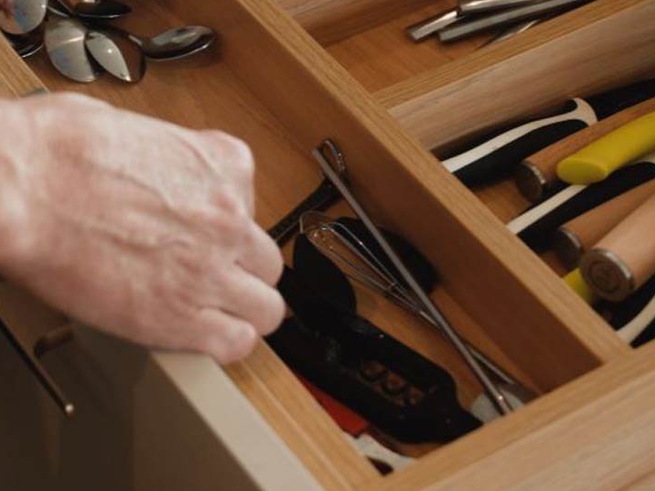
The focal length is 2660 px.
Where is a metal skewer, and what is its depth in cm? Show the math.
Location: (414, 285)
Edge pixels: (312, 150), (509, 410)
Size in pixels = sqrt((509 - 312)^2 + (410 - 150)^2) = 326 px
Real size: about 16.3 cm
Depth = focal length * real size / size in pixels = 2660 * 16.3 / 326 = 133.0 cm
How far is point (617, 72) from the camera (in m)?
1.484
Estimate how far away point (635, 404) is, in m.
1.226
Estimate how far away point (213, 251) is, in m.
1.212
